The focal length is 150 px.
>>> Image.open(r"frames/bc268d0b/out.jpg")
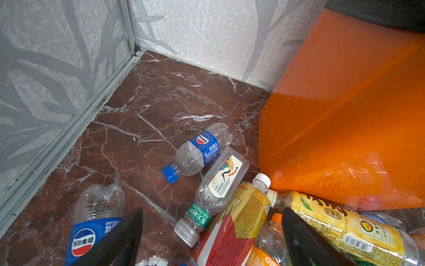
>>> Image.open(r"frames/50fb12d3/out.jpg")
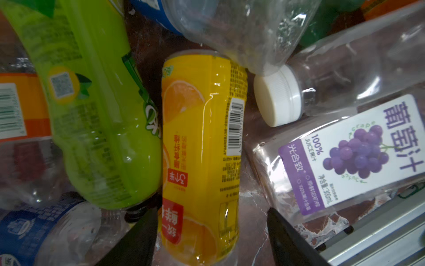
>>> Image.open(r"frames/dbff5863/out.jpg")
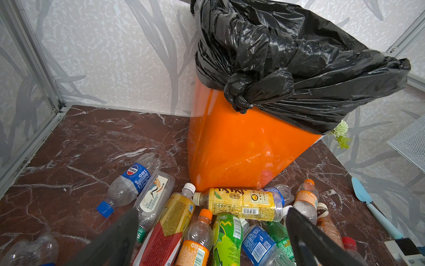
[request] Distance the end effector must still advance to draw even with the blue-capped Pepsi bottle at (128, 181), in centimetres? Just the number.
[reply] 19.5
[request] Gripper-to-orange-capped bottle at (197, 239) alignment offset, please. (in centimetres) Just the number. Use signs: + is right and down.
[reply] -2.6, 22.2
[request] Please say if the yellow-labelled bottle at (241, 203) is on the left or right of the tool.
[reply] right
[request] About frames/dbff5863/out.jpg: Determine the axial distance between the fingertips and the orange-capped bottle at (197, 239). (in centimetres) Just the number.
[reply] 11.5
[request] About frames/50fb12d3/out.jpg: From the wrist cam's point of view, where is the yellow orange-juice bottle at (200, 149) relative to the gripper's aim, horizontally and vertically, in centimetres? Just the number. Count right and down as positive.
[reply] -0.6, -3.8
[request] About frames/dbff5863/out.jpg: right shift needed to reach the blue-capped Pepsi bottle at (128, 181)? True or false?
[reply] False
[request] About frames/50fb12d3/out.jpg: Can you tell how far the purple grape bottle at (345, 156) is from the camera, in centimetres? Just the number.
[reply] 10.6
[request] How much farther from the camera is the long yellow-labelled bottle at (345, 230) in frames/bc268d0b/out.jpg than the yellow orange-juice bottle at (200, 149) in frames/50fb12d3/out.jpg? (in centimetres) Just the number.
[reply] 15.0
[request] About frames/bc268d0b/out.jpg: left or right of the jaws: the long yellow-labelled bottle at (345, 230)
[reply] right
